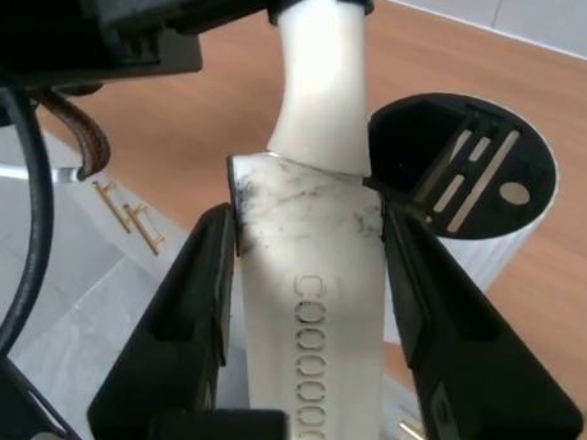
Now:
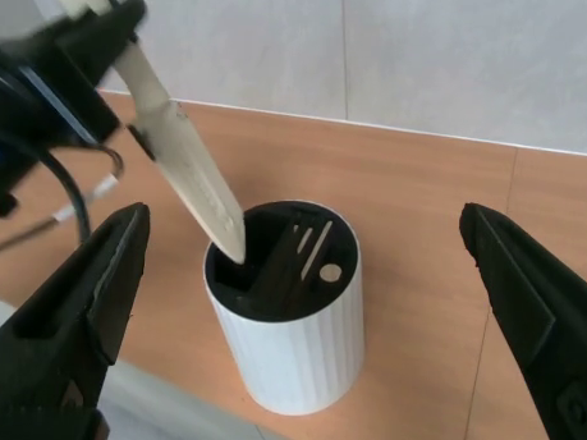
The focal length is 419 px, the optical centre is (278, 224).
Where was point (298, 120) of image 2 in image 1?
[431, 17]
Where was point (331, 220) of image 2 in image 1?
[518, 130]
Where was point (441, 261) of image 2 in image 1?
[586, 213]
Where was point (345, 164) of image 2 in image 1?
[482, 79]
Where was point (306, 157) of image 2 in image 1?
[434, 63]
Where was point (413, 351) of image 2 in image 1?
[537, 304]
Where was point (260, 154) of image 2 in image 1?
[381, 47]
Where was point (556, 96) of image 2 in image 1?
out of view
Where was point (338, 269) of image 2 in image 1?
[525, 191]
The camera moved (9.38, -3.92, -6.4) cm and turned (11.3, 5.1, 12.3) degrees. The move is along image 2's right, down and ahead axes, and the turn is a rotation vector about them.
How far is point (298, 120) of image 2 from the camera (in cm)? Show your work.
Same point in image 1: (431, 17)
Lens distortion: small
Corrected for the turn = (431, 17) rotated by (-11.3, -5.1, -12.3) degrees = (346, 94)
Disparity in x = 346 - 298 = 48 px
Pixels from centre = 346 - 278 = 68 px
Depth = (focal length × move right - pixels from centre × move ahead) / disparity = (419 × 9.38 - 68 × (-6.4)) / 48 = (3930.22 - (-435.2)) / 48 = 4365.42 / 48 = 90.9 cm
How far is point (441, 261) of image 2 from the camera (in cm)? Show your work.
Same point in image 1: (586, 213)
Lens distortion: small
Corrected for the turn = (586, 213) rotated by (-11.3, -5.1, -12.3) degrees = (532, 236)
Disparity in x = 532 - 441 = 91 px
Pixels from centre = 532 - 278 = 254 px
Depth = (focal length × move right - pixels from centre × move ahead) / disparity = (419 × 9.38 - 254 × (-6.4)) / 91 = (3930.22 - (-1625.6)) / 91 = 5555.82 / 91 = 61.1 cm
